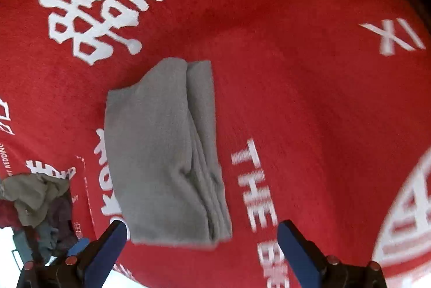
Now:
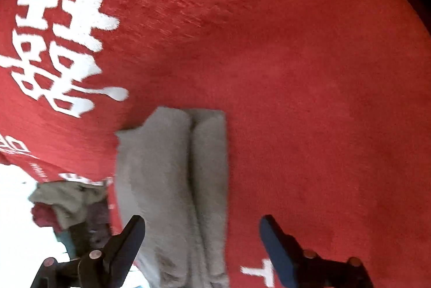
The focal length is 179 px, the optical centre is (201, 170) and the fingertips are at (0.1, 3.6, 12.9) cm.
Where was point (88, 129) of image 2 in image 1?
[91, 82]
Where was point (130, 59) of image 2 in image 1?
[160, 21]
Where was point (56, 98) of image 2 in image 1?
[83, 42]
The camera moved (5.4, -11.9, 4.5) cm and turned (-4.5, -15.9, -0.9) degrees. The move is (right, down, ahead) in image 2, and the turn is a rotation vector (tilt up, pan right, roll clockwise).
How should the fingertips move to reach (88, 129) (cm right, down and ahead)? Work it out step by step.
Same point in image 1: (91, 82)
Lens distortion: too large to triangulate
Depth ≈ 24.4 cm
Right of the camera ≈ -18.3 cm
Down from the camera ≈ -6.6 cm
Offset = (right, down, depth) - fingertips = (-18.3, -6.6, 24.4) - (0.1, 3.6, 12.9) = (-18.4, -10.2, 11.5) cm
Would closing now pinch that exact spot? no
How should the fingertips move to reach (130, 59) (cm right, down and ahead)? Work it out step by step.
Same point in image 1: (160, 21)
Lens distortion: significant, but it mostly cancels in the depth
With the camera's turn undone = (160, 21) rotated by (4.5, 15.9, 0.9) degrees = (212, -1)
Shift in x = 212 - 130 = 82 px
Pixels from centre = 212 - 201 = 11 px
Depth = (focal length · move right - pixels from centre · move ahead) / shift = (179 · 5.4 - 11 · 4.5) / 82 = (966.6 - 49.5) / 82 = 917.1 / 82 = 11.2 cm
Right of the camera ≈ -5.5 cm
Down from the camera ≈ -8.6 cm
Offset = (right, down, depth) - fingertips = (-5.5, -8.6, 11.2) - (0.1, 3.6, 12.9) = (-5.6, -12.2, -1.7) cm
Would closing now pinch that exact spot? no
